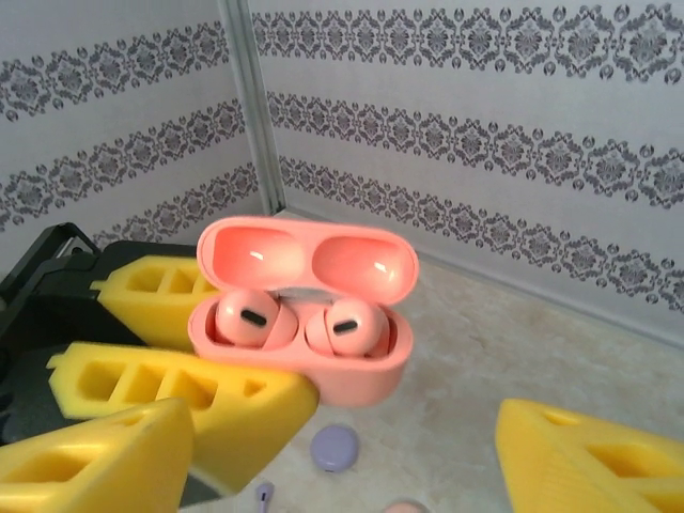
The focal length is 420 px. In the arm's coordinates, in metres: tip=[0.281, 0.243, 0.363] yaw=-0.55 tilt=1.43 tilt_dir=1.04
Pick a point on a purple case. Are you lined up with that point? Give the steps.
Purple case: pixel (337, 447)
Going straight down, the gripper lands: below the picture
Gap right in the picture ≈ -0.039 m
Gap up in the picture ≈ 0.199 m
Picture right, in the arm's axes = (cos(yaw), sin(yaw)) = (cos(-0.55), sin(-0.55)) = (0.853, -0.523)
Picture up, in the arm's axes = (-sin(yaw), cos(yaw)) = (0.523, 0.853)
Move = gap right × picture right + gap up × picture up = -0.039 × (0.853, -0.523) + 0.199 × (0.523, 0.853) = (0.071, 0.190) m
Target = tip + move = (0.281, 0.243) + (0.071, 0.190) = (0.352, 0.433) m
Length of the move = √(0.071² + 0.190²) = 0.203 m
Lined up (within 0.02 m)? 0.203 ≥ 0.02, so no
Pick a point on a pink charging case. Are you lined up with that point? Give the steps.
Pink charging case: pixel (358, 370)
Going straight down, the gripper lands: below the picture
Gap right in the picture ≈ 0.003 m
Gap up in the picture ≈ 0.017 m
Picture right, in the arm's axes = (cos(yaw), sin(yaw)) = (cos(-0.55), sin(-0.55)) = (0.853, -0.523)
Picture up, in the arm's axes = (-sin(yaw), cos(yaw)) = (0.523, 0.853)
Move = gap right × picture right + gap up × picture up = 0.003 × (0.853, -0.523) + 0.017 × (0.523, 0.853) = (0.011, 0.013) m
Target = tip + move = (0.281, 0.243) + (0.011, 0.013) = (0.292, 0.256) m
Length of the move = √(0.011² + 0.013²) = 0.017 m
Lined up (within 0.02 m)? 0.017 < 0.02, so yes
